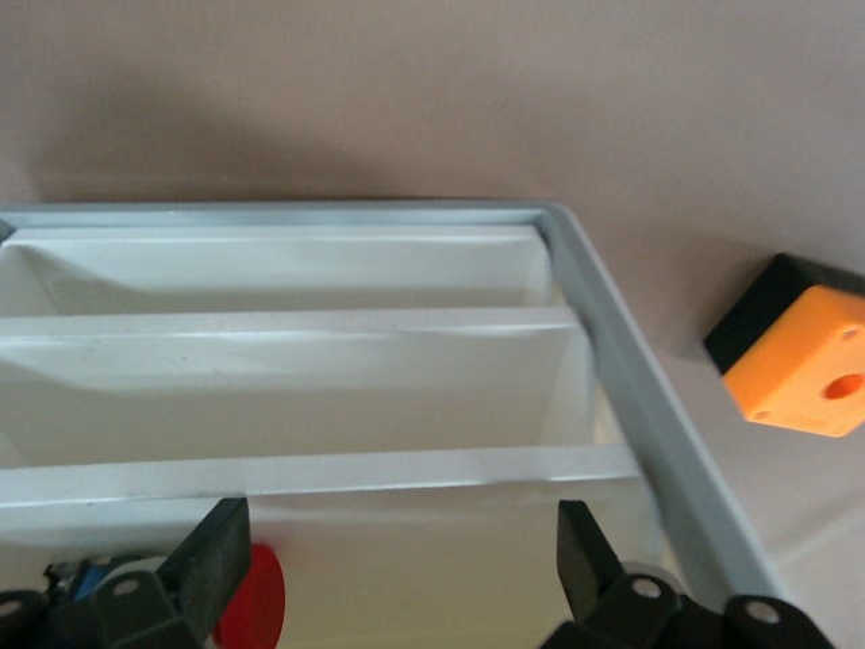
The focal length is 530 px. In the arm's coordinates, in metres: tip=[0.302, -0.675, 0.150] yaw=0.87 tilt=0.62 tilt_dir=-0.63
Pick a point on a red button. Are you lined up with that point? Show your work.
Red button: at (253, 613)
Spot straight below the gripper: (403, 523)
Gap right in the image ≈ -0.050 m
Gap up in the image ≈ -0.026 m
Image right, in the arm's axes = (cos(yaw), sin(yaw)) = (cos(0.87), sin(0.87)) = (0.645, 0.764)
Image up, in the arm's axes = (-sin(yaw), cos(yaw)) = (-0.764, 0.645)
Move = gap right * image right + gap up * image up = -0.050 * (0.645, 0.764) + (-0.026) * (-0.764, 0.645) = (-0.012, -0.055) m
Goal = tip + move = (0.302, -0.675) + (-0.012, -0.055) = (0.290, -0.730) m
Length of the move = sqrt((-0.012)^2 + (-0.055)^2) = 0.056 m
Lined up (within 0.02 m)? 0.056 >= 0.02, so no
